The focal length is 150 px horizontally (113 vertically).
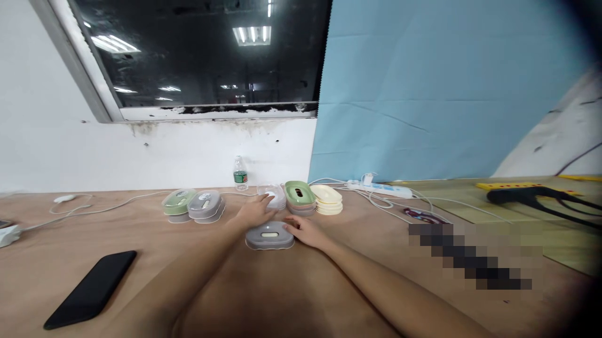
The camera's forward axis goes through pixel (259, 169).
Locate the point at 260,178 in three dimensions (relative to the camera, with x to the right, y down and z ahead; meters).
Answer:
(0.003, 0.059, 0.739)

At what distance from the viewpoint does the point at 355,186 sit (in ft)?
2.35

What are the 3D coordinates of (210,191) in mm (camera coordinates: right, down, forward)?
(-181, 109, 551)

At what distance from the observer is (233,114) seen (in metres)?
0.63

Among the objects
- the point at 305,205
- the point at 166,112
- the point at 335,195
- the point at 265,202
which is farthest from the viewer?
the point at 166,112

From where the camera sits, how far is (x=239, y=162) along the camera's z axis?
26.01 inches

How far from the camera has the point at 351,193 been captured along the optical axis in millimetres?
669

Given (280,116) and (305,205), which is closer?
(305,205)

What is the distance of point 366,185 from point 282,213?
0.45 m

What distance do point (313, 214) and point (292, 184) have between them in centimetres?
15.4

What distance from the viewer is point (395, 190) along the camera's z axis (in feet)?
2.15

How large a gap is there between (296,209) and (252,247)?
20.4 centimetres

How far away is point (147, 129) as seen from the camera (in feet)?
2.04

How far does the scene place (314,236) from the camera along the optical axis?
37.0cm

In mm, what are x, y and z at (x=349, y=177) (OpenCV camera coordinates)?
(468, 52, 780)

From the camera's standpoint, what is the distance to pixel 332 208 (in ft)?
1.70

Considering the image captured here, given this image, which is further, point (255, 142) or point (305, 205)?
point (255, 142)

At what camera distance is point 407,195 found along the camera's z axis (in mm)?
624

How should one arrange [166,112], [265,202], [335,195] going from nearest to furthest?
[265,202] → [335,195] → [166,112]

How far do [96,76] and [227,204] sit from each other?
31.28 inches

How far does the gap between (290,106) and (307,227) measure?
59.0 centimetres

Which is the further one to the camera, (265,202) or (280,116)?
(280,116)

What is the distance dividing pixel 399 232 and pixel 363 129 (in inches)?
20.37
